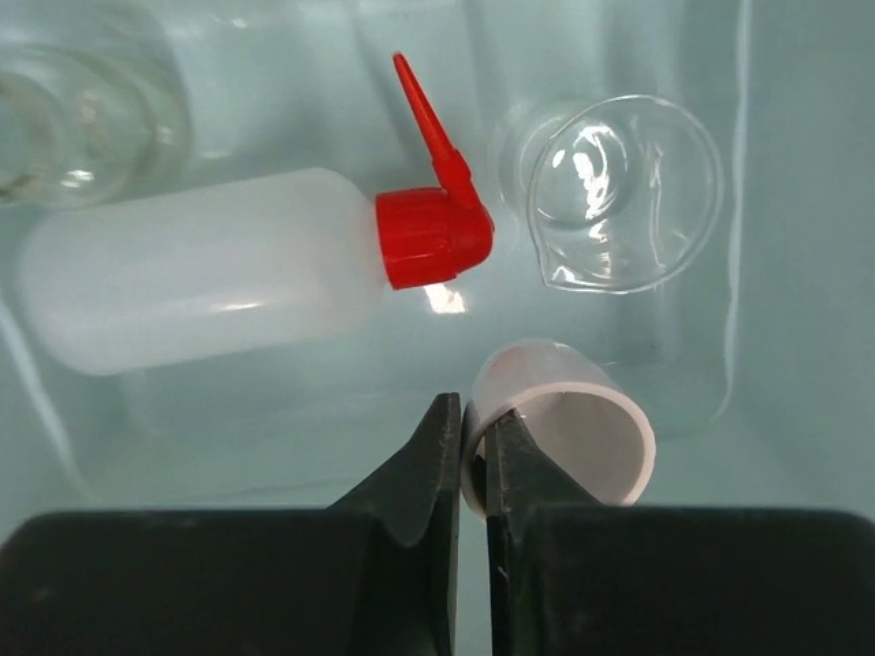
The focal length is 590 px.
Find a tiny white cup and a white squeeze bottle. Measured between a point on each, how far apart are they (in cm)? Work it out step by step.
Tiny white cup: pixel (581, 436), depth ≈ 14.6 cm
White squeeze bottle: pixel (183, 287), depth ≈ 19.1 cm
Difference in the image plane ≈ 12.8 cm
Depth difference = 19.1 - 14.6 = 4.5 cm
Straight-line distance = sqrt(difference in the image plane^2 + depth difference^2) = sqrt(12.8^2 + 4.5^2) = 13.6 cm
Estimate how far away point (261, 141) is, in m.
0.220
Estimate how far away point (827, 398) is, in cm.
17.3
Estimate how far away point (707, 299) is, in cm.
24.0
